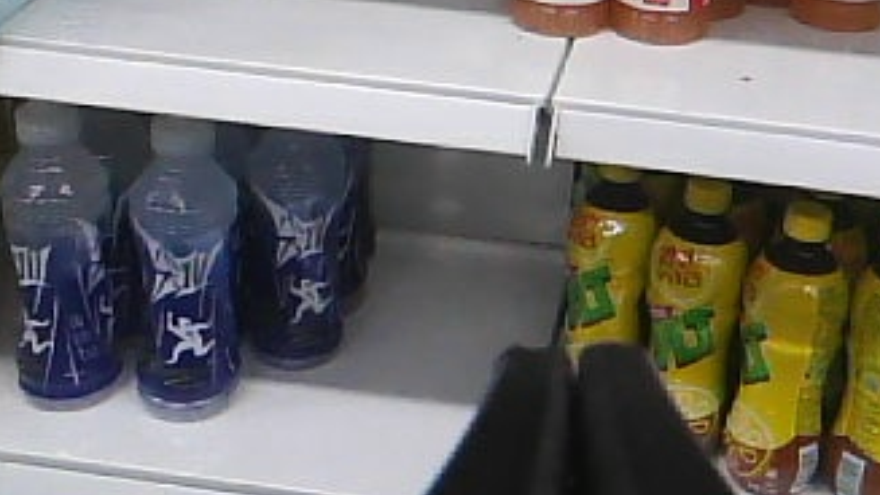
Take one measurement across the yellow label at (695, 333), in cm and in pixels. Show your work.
Real size ≈ 5.2 cm
Endpoints: (653, 327), (730, 339)
Size in pixels = √((730 − 653)² + (339 − 327)²) = 78 px
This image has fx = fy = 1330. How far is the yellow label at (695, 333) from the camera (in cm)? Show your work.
Distance from the camera = focal length × real size ÷ size in pixels = 1330 × 5.2 ÷ 78 = 88.7 cm
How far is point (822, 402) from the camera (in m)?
0.903
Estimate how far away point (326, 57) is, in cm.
79.2
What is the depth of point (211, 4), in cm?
85.8
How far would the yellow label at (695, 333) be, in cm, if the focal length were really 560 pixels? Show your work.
Distance from the camera = focal length × real size ÷ size in pixels = 560 × 5.2 ÷ 78 = 37.3 cm
